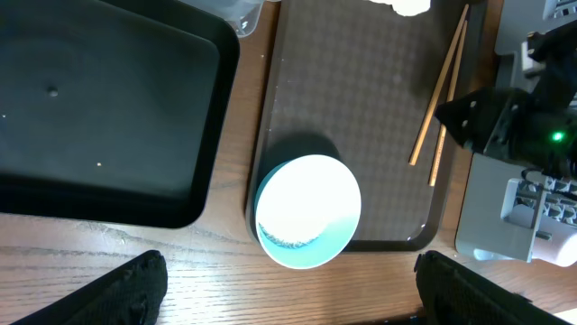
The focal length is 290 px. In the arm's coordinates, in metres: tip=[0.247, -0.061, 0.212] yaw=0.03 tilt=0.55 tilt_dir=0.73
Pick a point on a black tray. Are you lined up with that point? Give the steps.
Black tray: pixel (108, 107)
Spot straight below the gripper: (197, 173)
Gap right in the picture ~ -0.074 m
Gap up in the picture ~ 0.061 m
Picture right, in the arm's axes = (cos(yaw), sin(yaw)) = (cos(0.03), sin(0.03)) = (1.000, 0.030)
Picture up, in the arm's axes = (-sin(yaw), cos(yaw)) = (-0.030, 1.000)
Move = gap right * picture right + gap up * picture up = -0.074 * (1.000, 0.030) + 0.061 * (-0.030, 1.000) = (-0.076, 0.059) m
Target = tip + move = (0.247, -0.061) + (-0.076, 0.059) = (0.171, -0.002) m
Length of the move = sqrt((-0.076)**2 + 0.059**2) = 0.096 m
Lined up (within 0.02 m)? 0.096 >= 0.02, so no
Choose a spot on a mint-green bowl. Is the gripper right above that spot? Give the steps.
Mint-green bowl: pixel (308, 212)
Spot straight below the gripper: (197, 173)
Gap right in the picture ~ 0.120 m
Gap up in the picture ~ -0.051 m
Picture right, in the arm's axes = (cos(yaw), sin(yaw)) = (cos(0.03), sin(0.03)) = (1.000, 0.030)
Picture up, in the arm's axes = (-sin(yaw), cos(yaw)) = (-0.030, 1.000)
Move = gap right * picture right + gap up * picture up = 0.120 * (1.000, 0.030) + (-0.051) * (-0.030, 1.000) = (0.122, -0.047) m
Target = tip + move = (0.247, -0.061) + (0.122, -0.047) = (0.369, -0.108) m
Length of the move = sqrt(0.122**2 + (-0.047)**2) = 0.131 m
Lined up (within 0.02 m)? 0.131 >= 0.02, so no
